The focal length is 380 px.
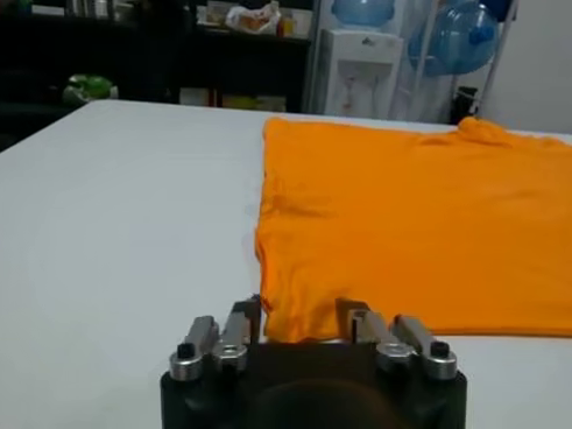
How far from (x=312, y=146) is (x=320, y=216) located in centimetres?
15.0

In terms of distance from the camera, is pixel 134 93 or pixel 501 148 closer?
pixel 501 148

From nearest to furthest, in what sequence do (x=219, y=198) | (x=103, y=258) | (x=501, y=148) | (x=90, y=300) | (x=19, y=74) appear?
(x=90, y=300), (x=103, y=258), (x=219, y=198), (x=501, y=148), (x=19, y=74)

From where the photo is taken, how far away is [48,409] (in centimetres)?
15.6

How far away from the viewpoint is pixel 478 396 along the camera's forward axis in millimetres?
179

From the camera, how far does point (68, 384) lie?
0.17 metres

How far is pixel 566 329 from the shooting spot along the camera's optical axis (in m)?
0.22

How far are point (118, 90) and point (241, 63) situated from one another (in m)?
0.66

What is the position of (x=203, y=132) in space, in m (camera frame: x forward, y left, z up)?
(0.464, 0.100, 0.099)

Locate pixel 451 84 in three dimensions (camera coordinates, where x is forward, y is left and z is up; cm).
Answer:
(203.6, -87.8, 68.9)

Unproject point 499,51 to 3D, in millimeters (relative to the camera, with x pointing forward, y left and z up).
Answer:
(1658, -923, 703)

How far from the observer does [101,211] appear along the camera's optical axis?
292 millimetres

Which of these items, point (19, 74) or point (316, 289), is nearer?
point (316, 289)

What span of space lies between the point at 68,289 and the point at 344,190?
0.24 meters

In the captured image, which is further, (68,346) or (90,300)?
(90,300)

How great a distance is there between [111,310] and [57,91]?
1.72 meters

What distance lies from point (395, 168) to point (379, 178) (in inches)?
1.49

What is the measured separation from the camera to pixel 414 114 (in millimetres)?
2121

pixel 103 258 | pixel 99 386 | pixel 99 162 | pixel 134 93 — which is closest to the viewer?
pixel 99 386

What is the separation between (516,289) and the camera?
25.1cm

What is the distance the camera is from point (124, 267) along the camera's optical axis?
23.8 centimetres

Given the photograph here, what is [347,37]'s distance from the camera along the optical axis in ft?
5.08

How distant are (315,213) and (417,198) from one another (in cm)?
10.8
